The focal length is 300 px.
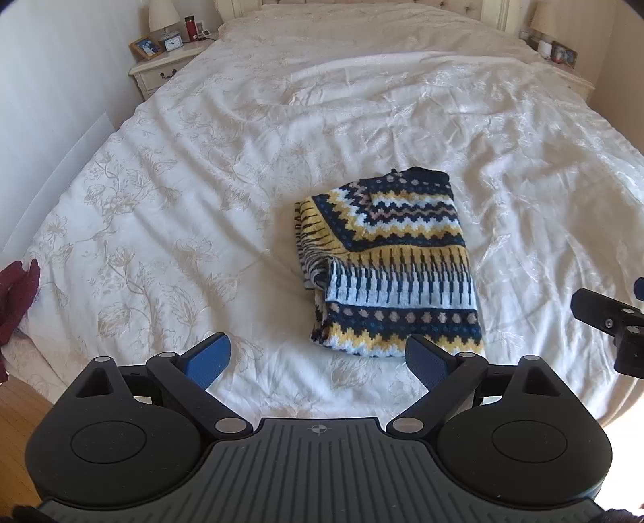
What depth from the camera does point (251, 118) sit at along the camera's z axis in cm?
58.4

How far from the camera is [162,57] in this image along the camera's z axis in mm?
1238

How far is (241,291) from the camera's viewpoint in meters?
0.354

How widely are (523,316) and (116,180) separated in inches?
27.45

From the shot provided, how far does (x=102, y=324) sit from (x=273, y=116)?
50.9cm

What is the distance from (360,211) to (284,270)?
124 millimetres

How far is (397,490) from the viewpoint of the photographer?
4.2 cm

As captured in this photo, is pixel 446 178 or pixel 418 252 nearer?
pixel 418 252

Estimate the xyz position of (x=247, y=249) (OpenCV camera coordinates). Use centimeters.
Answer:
(-9.2, -2.4, 38.3)

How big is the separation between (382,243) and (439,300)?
0.313ft

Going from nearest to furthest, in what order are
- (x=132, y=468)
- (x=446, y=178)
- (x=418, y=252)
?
(x=132, y=468) < (x=418, y=252) < (x=446, y=178)

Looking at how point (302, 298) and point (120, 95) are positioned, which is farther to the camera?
point (120, 95)

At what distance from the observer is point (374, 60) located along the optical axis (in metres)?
0.759

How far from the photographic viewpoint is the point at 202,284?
36.1cm

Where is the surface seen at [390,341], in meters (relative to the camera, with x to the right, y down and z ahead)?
(0.073, 0.074, 0.294)

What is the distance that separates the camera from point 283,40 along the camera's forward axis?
971 millimetres

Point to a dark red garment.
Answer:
(15, 297)

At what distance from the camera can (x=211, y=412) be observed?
0.065 m

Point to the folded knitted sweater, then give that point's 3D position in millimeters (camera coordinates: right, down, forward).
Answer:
(388,262), at (79, -7, 334)
